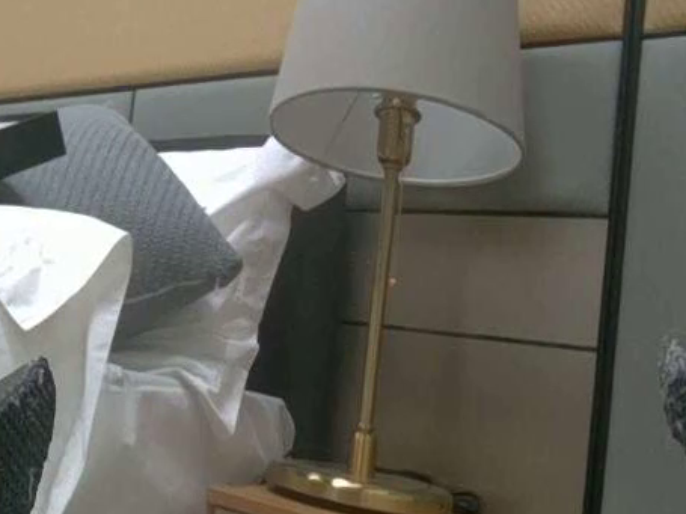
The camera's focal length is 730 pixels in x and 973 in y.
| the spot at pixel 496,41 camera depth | 95 centimetres |
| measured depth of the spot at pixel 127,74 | 149 centimetres |
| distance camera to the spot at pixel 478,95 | 91 centimetres |
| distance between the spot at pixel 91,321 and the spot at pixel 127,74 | 95 centimetres |
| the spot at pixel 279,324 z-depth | 107 centimetres |
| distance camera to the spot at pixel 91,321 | 63 centimetres |
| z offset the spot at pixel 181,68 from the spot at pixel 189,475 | 63 centimetres |
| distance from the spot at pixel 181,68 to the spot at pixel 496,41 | 71 centimetres |
